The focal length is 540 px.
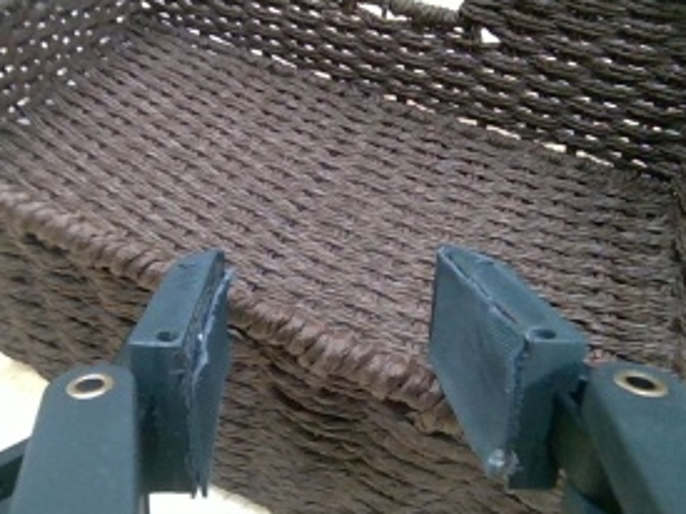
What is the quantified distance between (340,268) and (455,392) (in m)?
0.176

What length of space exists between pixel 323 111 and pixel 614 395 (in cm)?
29.6

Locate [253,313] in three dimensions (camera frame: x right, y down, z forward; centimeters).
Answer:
(-1.9, 1.2, 11.0)

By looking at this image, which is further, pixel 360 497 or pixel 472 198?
pixel 472 198

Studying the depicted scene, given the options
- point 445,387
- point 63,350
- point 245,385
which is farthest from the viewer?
point 63,350

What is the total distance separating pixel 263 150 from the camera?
312 mm

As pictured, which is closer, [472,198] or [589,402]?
[589,402]

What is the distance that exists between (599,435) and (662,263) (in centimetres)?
26.1

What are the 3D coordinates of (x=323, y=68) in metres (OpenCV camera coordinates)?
(-0.014, -0.124, 0.359)

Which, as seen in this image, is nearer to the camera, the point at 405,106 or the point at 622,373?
the point at 622,373

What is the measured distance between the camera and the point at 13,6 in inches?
11.40

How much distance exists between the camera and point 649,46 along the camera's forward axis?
0.298 meters

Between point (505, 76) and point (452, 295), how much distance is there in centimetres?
26.9

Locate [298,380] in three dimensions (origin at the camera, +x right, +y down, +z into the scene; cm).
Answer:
(-1.1, 3.0, 13.1)

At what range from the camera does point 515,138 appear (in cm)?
34.3

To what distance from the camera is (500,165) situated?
32.7 centimetres

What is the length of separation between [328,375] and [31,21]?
0.301 m

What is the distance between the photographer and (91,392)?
0.209 feet

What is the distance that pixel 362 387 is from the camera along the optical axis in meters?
0.125

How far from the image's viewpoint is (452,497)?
0.472ft

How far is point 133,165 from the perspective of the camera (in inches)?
11.52

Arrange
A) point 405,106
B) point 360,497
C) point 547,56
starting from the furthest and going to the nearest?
point 405,106 > point 547,56 > point 360,497

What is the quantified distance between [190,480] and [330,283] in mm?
188
